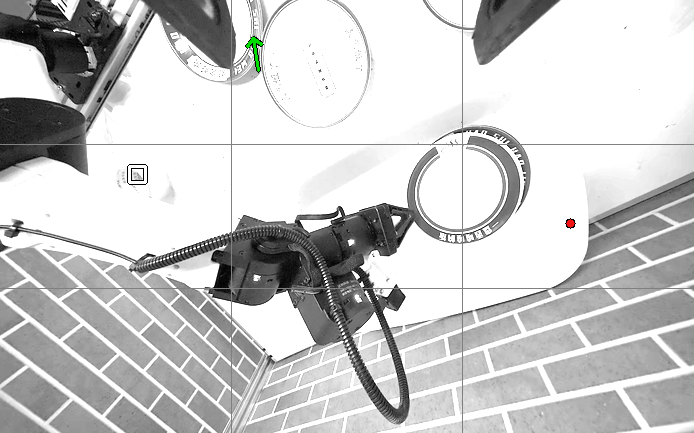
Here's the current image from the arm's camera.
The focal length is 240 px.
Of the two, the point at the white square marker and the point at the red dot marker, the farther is the point at the white square marker.
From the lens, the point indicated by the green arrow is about 39.4 centimeters away.
